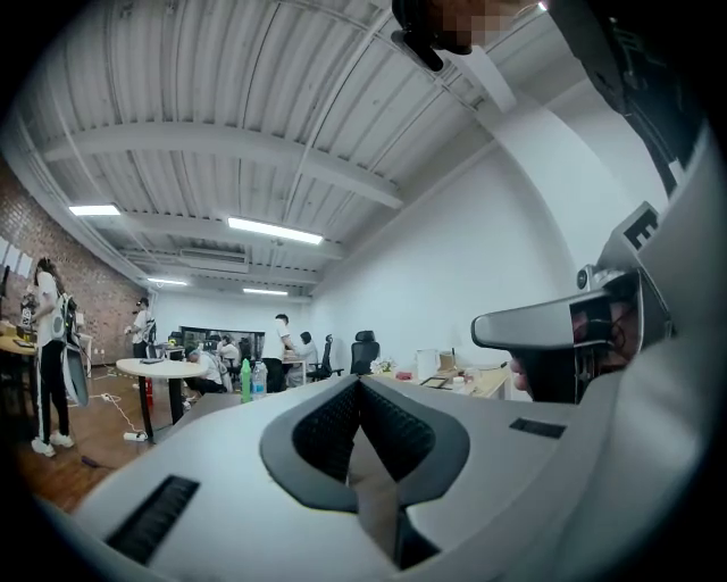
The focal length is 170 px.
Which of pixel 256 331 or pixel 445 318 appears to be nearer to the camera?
pixel 445 318

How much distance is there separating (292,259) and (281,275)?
64.6 centimetres

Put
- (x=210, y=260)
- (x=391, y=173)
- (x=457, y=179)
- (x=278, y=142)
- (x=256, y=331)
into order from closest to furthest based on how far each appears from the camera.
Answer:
(x=278, y=142) → (x=457, y=179) → (x=391, y=173) → (x=210, y=260) → (x=256, y=331)

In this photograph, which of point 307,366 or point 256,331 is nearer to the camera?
point 307,366

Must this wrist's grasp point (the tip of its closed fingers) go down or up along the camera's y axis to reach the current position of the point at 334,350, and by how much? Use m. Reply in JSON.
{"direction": "down", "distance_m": 1.360}

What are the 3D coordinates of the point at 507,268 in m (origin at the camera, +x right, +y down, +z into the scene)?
(1.230, -0.180, 1.201)

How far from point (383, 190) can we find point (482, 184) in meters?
1.134

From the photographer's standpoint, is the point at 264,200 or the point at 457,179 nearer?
the point at 457,179

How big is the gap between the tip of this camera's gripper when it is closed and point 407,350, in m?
2.144

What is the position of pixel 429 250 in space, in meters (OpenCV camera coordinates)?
(0.790, -0.463, 1.909)

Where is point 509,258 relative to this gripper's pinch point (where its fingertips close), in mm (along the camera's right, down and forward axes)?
(1242, -321, 1076)

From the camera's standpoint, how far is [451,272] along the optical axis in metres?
1.664

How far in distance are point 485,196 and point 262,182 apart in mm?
2629

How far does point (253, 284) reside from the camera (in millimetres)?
4741

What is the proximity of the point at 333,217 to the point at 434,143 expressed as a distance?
187.5cm

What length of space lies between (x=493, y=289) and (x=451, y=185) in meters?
1.259

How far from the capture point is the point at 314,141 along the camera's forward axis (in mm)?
1479

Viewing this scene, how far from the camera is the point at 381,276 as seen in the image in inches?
104.13

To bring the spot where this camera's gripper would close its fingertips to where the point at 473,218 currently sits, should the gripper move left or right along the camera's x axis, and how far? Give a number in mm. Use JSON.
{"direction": "right", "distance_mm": 1097}

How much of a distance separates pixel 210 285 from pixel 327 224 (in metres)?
4.081

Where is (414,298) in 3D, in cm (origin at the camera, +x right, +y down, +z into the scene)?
(63.3, 10.4, 206.1)

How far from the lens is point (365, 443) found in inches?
18.41

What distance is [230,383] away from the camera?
2311 millimetres

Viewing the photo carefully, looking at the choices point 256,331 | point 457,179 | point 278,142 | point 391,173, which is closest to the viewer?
point 278,142

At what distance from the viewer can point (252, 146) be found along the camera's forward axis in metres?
1.169

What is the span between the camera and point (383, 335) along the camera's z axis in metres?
2.479

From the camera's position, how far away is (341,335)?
360.0cm
